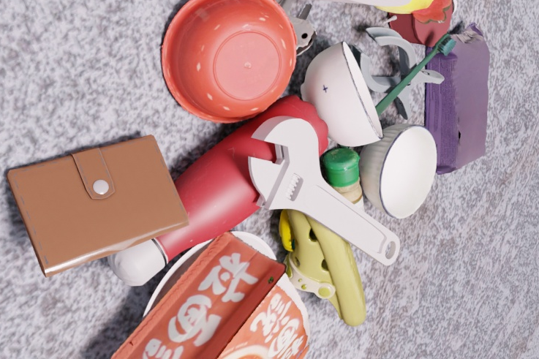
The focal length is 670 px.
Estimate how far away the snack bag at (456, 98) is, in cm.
94.3
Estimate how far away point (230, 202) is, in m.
0.59
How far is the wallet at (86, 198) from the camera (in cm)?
53.1
